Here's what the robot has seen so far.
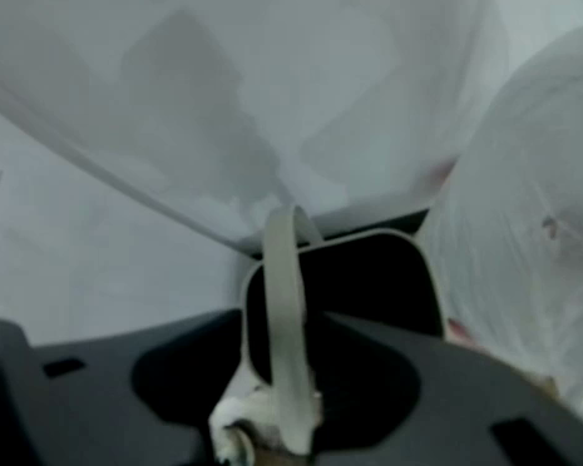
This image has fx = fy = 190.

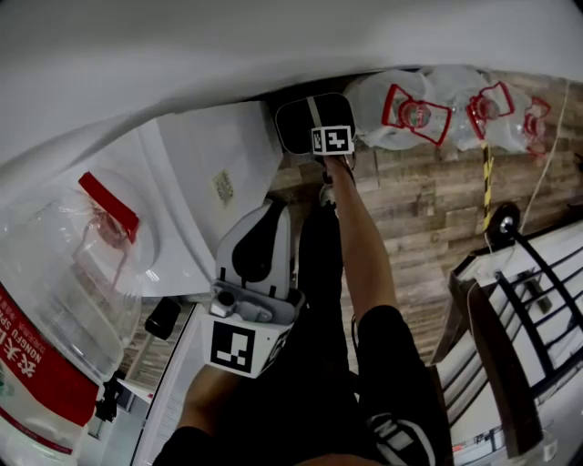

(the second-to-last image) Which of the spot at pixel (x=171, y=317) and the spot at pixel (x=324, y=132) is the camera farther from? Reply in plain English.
That would be the spot at pixel (x=171, y=317).
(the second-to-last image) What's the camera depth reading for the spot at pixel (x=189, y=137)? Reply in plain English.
The depth is 0.138 m.
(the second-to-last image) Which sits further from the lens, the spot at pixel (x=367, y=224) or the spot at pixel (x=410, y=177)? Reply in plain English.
The spot at pixel (x=367, y=224) is more distant.
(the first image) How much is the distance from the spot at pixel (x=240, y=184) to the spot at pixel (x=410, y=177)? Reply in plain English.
~0.214 m
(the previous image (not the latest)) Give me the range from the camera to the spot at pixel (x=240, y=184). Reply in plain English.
0.207 m from the camera.
